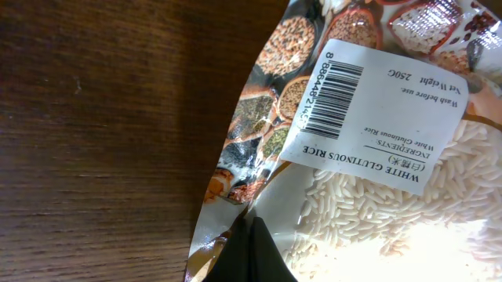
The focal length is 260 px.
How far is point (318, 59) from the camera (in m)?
0.077
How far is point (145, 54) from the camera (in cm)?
6.8
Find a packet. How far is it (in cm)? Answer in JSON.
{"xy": [359, 161], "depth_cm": 8.2}
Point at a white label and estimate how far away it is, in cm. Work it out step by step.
Pixel: (384, 103)
Endpoints: (303, 97), (451, 136)
Span in pixels = sqrt((451 - 303)^2 + (136 - 97)^2) = 153 px
True span: about 5.0 cm
Depth = focal length * true span / span in pixels = 260 * 5.0 / 153 = 8.5 cm
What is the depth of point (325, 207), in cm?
8.5
